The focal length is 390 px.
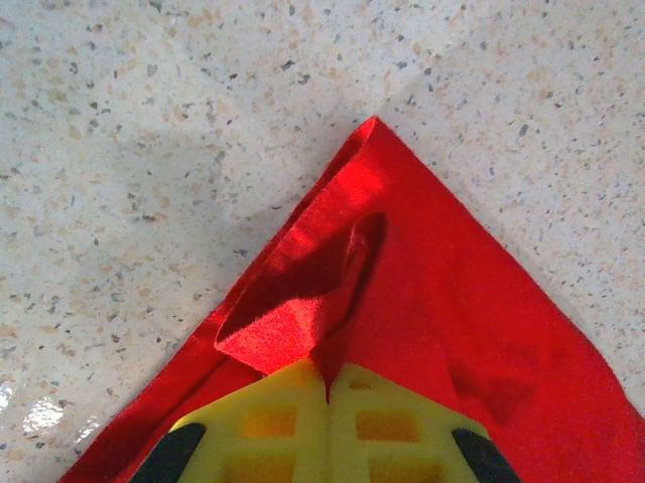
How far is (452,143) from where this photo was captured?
0.149 m

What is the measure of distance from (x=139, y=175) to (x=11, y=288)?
0.046 m

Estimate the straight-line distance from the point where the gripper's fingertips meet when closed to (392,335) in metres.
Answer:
0.049

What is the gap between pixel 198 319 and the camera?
4.99 inches

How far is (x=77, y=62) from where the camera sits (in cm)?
10.4

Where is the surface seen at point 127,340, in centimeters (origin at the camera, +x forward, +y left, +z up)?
(12.0, 6.0, -3.1)

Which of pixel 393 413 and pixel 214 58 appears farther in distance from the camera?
pixel 214 58

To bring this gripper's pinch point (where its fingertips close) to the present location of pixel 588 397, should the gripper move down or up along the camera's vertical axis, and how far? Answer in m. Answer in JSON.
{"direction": "down", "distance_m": 0.044}

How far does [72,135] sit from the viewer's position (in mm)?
107

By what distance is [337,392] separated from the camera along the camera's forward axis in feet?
0.242

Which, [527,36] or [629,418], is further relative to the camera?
[629,418]

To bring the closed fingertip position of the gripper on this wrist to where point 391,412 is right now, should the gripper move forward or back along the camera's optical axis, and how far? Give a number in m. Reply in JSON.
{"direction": "back", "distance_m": 0.023}

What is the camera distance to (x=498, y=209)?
0.163 meters

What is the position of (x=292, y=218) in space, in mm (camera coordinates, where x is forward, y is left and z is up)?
(132, 10, 7)

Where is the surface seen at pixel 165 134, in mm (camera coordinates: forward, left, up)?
(115, 46, 31)

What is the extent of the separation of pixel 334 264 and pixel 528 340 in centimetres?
10.3

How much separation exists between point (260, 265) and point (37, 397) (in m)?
0.076

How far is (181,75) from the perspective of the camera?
4.47 inches

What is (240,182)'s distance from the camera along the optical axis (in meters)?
0.124

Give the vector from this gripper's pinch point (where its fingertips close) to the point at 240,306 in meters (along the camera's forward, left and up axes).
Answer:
(0.031, 0.027, 0.014)

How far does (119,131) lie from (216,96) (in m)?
0.029

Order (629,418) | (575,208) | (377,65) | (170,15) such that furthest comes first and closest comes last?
(629,418) → (575,208) → (377,65) → (170,15)

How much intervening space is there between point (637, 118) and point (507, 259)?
0.100 m

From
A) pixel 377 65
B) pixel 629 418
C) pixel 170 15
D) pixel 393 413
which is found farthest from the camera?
pixel 629 418

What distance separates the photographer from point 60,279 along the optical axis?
111mm

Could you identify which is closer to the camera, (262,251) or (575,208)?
(262,251)

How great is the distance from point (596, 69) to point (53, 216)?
214 millimetres
